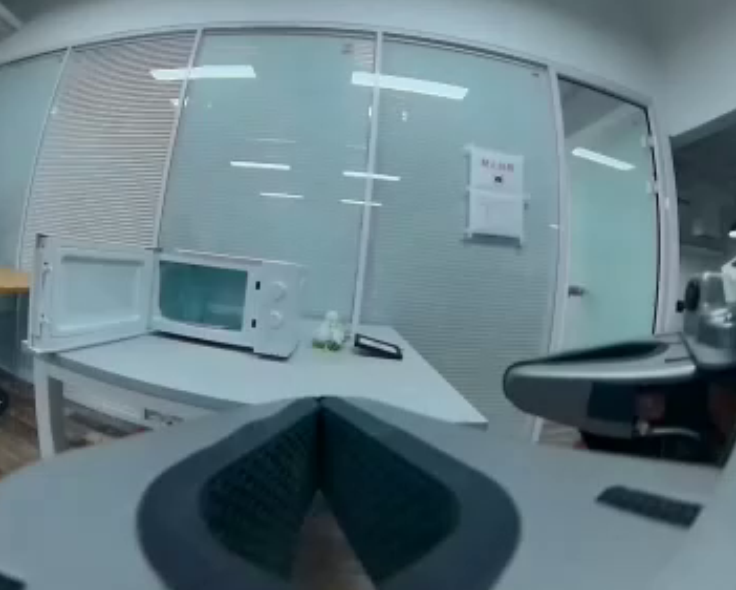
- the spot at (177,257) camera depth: 778 mm
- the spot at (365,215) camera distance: 1528 mm
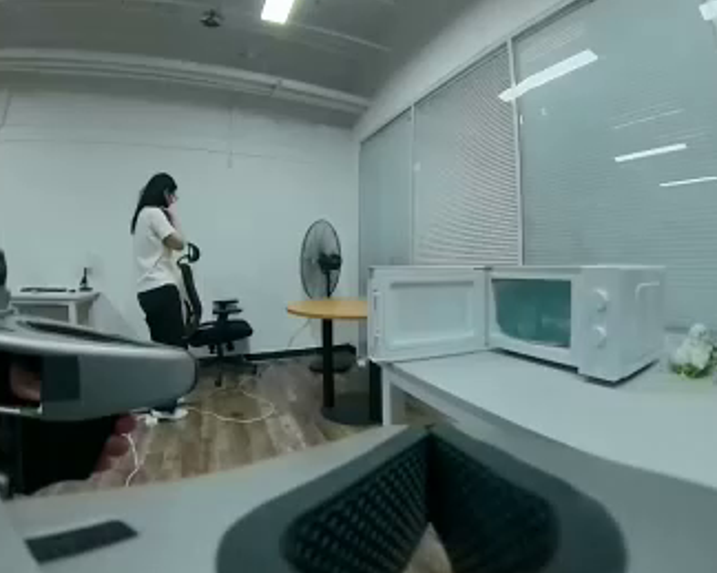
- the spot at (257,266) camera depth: 3432 mm
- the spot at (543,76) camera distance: 1379 mm
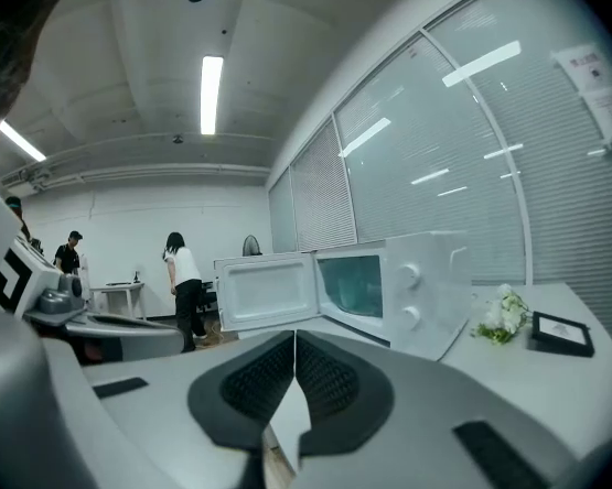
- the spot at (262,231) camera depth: 3308 mm
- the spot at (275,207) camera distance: 3029 mm
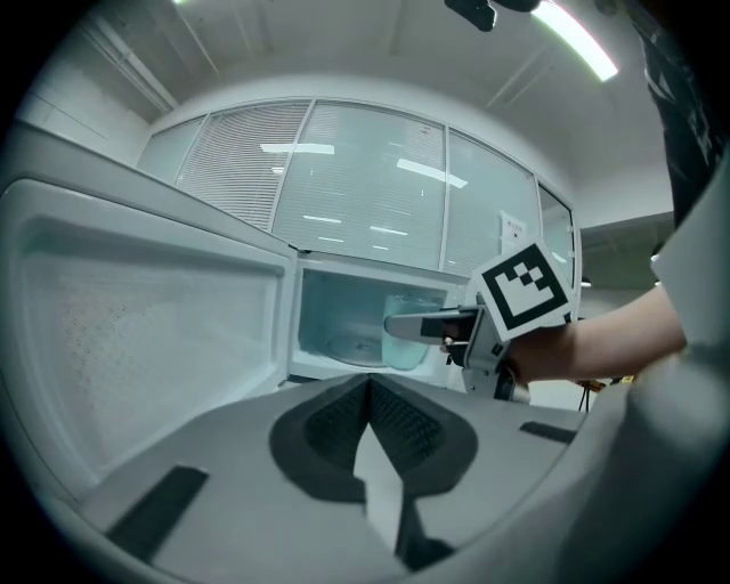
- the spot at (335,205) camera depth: 974 mm
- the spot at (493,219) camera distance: 1097 mm
